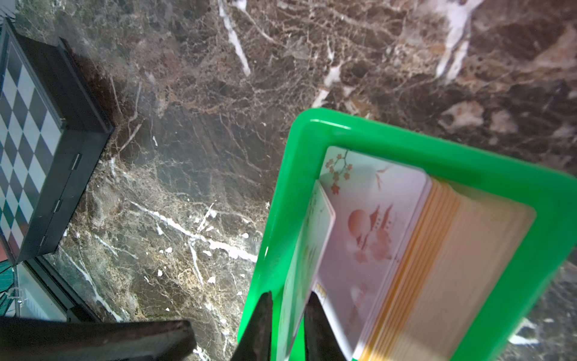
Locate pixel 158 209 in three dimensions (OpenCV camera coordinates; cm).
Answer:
(-12.3, 2.0, 19.5)

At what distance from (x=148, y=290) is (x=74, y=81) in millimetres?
218

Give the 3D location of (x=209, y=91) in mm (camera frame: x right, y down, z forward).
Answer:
(-58, -68, 153)

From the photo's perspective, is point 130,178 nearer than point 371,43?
No

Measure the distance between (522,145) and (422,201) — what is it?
0.185 feet

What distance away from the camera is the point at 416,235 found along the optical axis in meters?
0.083

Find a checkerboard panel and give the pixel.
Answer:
(19, 140)

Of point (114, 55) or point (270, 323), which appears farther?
point (114, 55)

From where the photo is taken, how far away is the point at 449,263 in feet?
0.259

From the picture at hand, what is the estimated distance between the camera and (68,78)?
8.11 inches

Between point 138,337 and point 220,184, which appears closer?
point 138,337

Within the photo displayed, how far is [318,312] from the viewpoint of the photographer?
2.97 inches

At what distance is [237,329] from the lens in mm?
173

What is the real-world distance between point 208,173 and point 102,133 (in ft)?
0.431

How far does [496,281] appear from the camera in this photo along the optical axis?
0.073 meters

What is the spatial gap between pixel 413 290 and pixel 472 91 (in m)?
0.089

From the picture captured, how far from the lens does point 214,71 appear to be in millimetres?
149

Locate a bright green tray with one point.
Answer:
[300,149]

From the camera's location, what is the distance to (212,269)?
17.6 centimetres

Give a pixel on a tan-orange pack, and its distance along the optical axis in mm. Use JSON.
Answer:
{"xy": [452, 250], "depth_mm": 78}

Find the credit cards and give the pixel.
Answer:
(374, 219)
